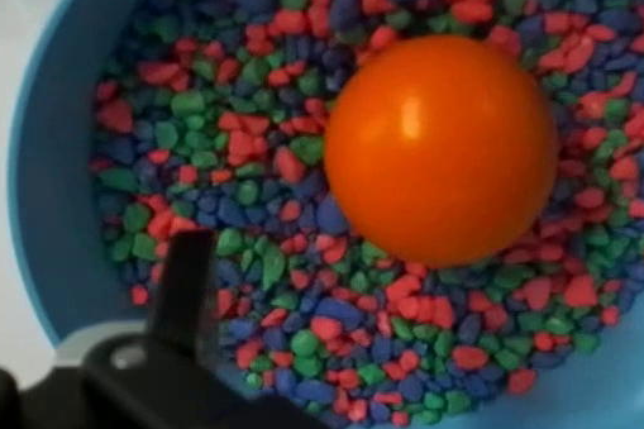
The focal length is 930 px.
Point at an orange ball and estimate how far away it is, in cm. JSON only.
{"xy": [438, 134], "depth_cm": 18.9}
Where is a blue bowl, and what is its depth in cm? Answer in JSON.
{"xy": [607, 397], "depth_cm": 23.7}
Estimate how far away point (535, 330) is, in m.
0.25
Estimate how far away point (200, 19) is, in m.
0.21
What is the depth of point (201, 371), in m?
0.11
